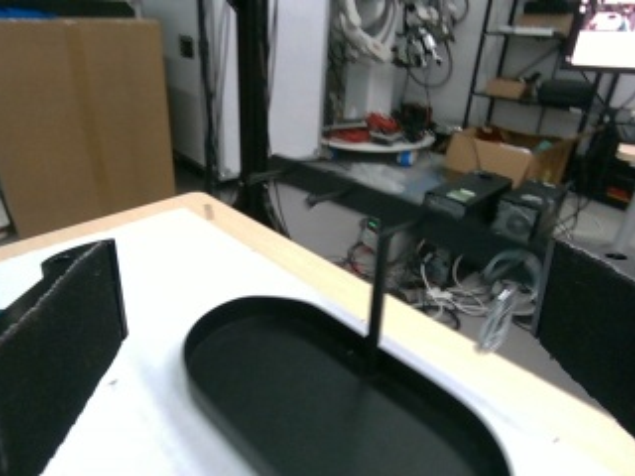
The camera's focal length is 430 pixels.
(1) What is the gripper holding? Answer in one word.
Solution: Nothing
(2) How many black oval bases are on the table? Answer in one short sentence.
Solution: There is one black oval base on the table.
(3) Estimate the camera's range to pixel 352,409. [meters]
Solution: 0.373 m
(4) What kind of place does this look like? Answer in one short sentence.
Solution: It looks like a cluttered workshop or lab with cables and equipment around.
